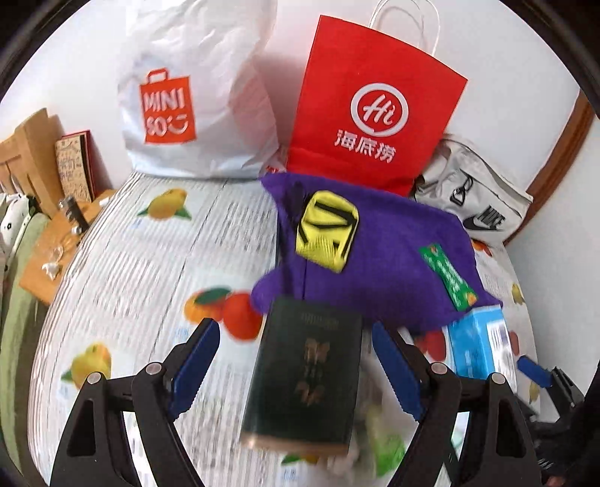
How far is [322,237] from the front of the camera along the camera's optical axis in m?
0.262

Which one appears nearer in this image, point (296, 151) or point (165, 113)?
point (165, 113)

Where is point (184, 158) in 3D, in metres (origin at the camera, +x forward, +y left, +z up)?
(0.267, 0.152, 0.139)

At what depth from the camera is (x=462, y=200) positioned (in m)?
0.346

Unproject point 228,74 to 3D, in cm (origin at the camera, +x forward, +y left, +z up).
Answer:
(17.7, 7.2, 19.7)

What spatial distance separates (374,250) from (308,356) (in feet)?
0.664

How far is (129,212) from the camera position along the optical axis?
0.264 metres

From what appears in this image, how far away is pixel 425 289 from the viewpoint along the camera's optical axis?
11.44 inches

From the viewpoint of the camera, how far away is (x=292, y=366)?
0.495 ft

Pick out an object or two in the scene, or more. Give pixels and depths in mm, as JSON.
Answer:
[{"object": "dark book", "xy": [304, 378], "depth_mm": 147}, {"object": "yellow strap", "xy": [326, 228], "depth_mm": 284}]

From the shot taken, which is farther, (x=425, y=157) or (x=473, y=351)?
(x=425, y=157)

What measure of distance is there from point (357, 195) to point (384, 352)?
28.5 centimetres

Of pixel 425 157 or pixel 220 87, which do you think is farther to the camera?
pixel 425 157

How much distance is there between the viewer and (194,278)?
23.6 centimetres

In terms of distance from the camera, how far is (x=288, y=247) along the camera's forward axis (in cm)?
27.0

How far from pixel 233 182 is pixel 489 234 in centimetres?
53.8

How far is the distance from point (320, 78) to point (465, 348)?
407 millimetres

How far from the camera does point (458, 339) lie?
239mm
